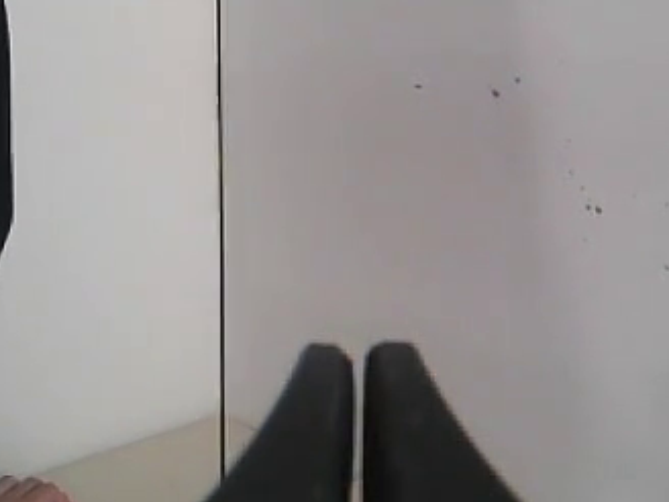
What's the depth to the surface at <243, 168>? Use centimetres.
116.9 cm

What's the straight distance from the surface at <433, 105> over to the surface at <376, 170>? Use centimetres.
10.6 cm

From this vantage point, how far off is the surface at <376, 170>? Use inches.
39.2 in

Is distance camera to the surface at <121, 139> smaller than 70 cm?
No

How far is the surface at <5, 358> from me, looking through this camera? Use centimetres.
104.1 cm

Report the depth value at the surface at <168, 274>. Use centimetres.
116.8 cm

